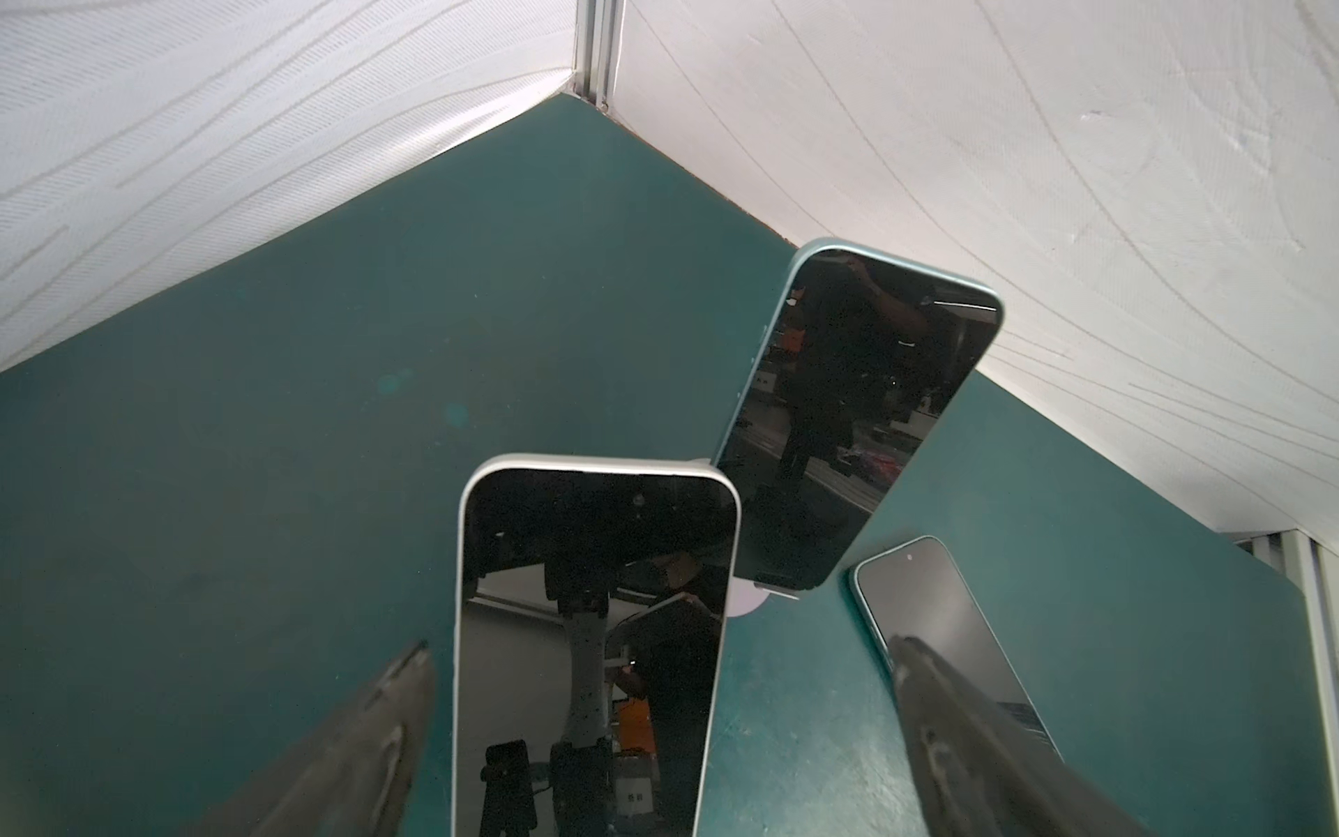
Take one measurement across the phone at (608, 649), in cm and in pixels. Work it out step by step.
True span ≈ 6.9 cm
Opposite edges: (455, 644), (719, 654)
Apparent span = sqrt((719 - 455)^2 + (654 - 644)^2) = 264 px
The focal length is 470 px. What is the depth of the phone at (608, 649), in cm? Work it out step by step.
Depth = focal length * true span / apparent span = 470 * 6.9 / 264 = 12.3 cm
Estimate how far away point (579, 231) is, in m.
0.368
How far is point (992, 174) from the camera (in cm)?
35.5
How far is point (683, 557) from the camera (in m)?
0.123
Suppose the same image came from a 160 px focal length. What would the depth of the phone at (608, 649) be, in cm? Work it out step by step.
Depth = focal length * true span / apparent span = 160 * 6.9 / 264 = 4.2 cm
